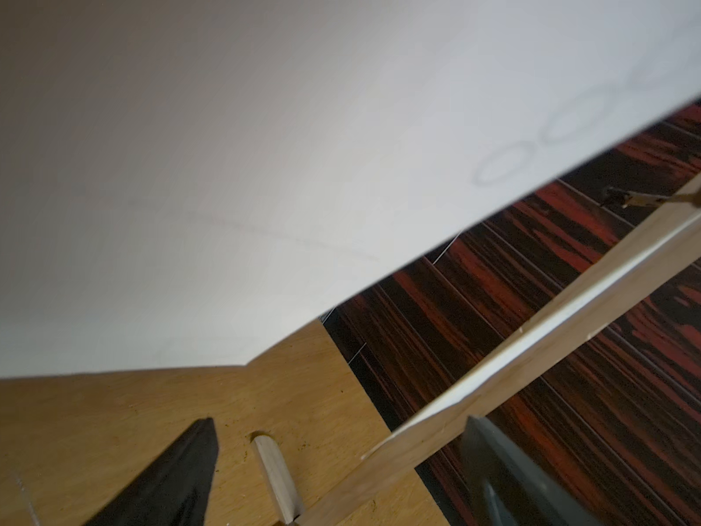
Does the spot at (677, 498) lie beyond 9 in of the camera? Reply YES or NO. YES
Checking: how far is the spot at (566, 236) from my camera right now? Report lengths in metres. It's about 0.448 m away.
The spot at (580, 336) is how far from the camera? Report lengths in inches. Its depth is about 7.2 in.
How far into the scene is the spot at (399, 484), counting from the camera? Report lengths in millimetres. The spot at (399, 484) sits about 473 mm away.
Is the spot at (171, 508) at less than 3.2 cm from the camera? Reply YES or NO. NO
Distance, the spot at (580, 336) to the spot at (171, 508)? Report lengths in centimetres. About 21.3 cm.
